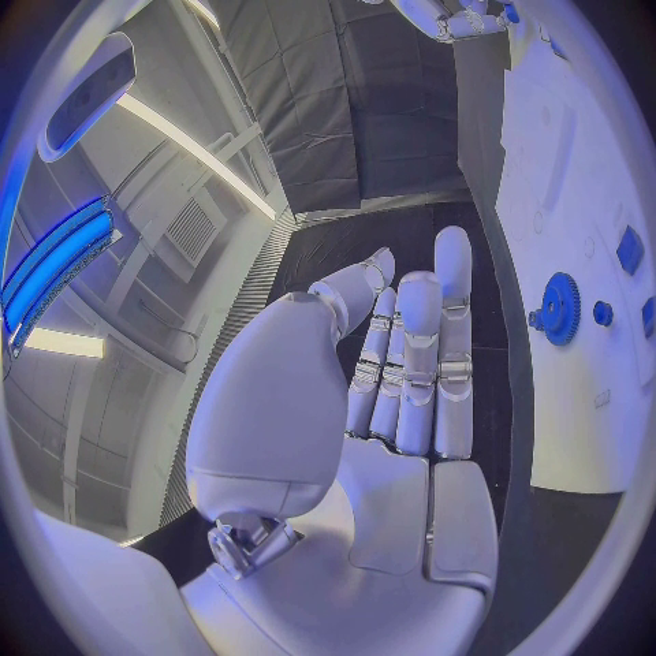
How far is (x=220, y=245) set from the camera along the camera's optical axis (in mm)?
1745

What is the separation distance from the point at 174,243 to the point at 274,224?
0.991 meters

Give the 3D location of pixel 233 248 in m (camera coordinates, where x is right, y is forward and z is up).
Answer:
(-1.070, 1.775, 0.709)

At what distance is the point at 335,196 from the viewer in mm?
1158

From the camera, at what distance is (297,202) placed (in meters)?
1.271

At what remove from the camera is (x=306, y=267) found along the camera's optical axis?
3.712ft

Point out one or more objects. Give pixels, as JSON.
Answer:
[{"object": "board", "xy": [574, 192]}, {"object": "gear", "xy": [561, 308]}]

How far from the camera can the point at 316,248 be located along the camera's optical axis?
1.184m

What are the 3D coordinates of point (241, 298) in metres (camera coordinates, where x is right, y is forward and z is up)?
(-0.672, 1.275, 0.184)

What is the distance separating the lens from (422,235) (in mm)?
911

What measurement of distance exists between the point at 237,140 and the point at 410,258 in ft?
7.167

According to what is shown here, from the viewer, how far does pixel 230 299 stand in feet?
4.496

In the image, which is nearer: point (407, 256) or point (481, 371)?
point (481, 371)

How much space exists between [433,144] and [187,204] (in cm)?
205.7

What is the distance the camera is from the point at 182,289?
143.5 cm

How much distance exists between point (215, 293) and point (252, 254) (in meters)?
0.457

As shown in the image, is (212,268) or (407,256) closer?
(407,256)

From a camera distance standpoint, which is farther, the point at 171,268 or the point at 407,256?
the point at 171,268
